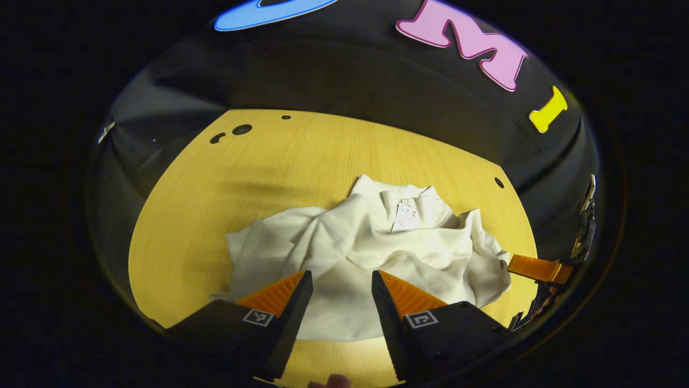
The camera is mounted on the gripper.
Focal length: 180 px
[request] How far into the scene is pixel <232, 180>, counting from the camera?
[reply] 0.281 metres
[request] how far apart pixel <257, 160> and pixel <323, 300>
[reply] 0.310 metres
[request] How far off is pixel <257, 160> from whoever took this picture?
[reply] 0.318 metres
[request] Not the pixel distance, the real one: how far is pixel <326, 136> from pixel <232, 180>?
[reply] 0.246 metres
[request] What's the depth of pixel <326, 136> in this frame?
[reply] 0.398 metres
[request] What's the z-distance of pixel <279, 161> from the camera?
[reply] 0.323 metres
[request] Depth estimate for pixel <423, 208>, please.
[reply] 0.290 metres
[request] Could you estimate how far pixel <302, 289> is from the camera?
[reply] 0.103 metres
